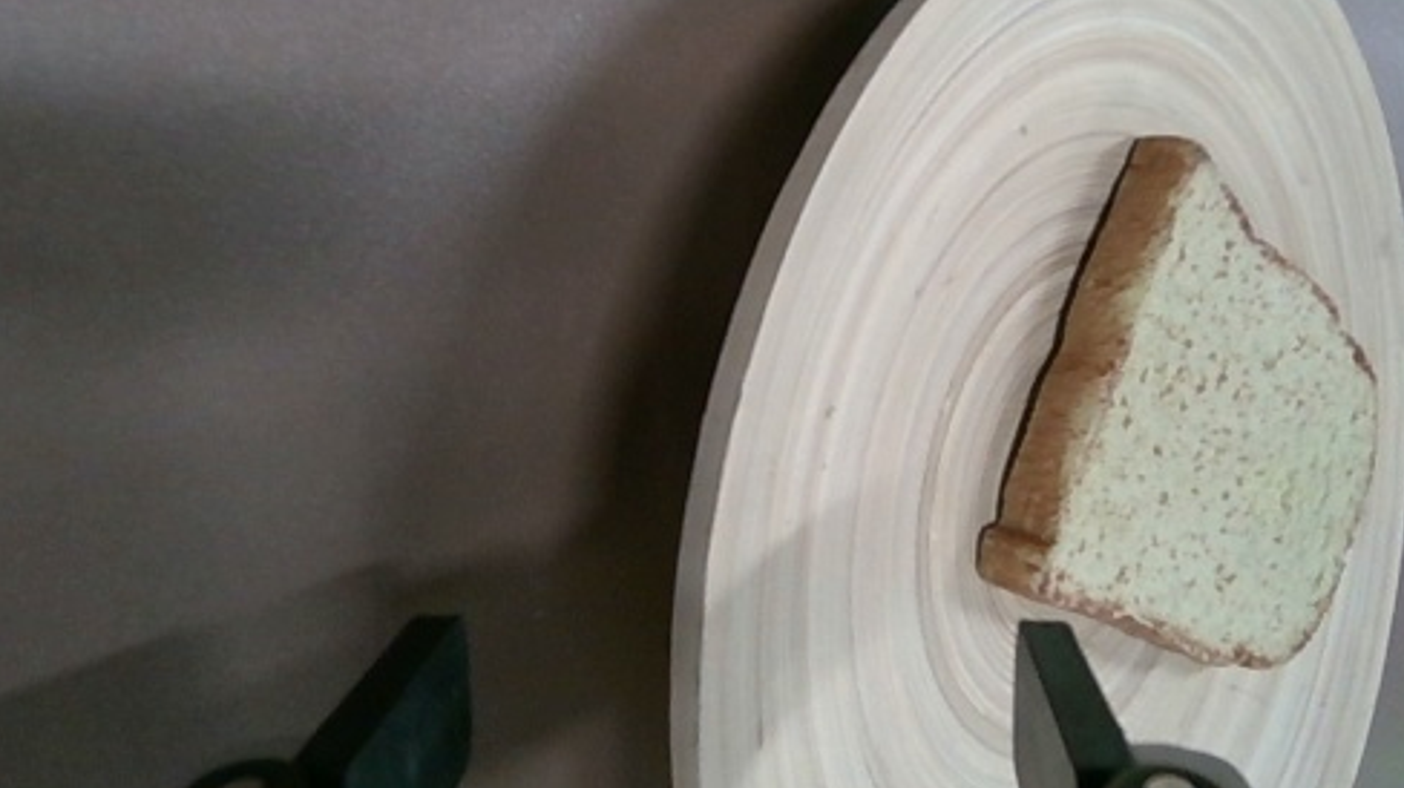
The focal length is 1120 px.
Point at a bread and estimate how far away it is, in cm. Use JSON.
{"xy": [1186, 481], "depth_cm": 28.9}
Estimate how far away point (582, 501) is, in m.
0.201
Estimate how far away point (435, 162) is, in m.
0.177
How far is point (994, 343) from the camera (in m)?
0.263
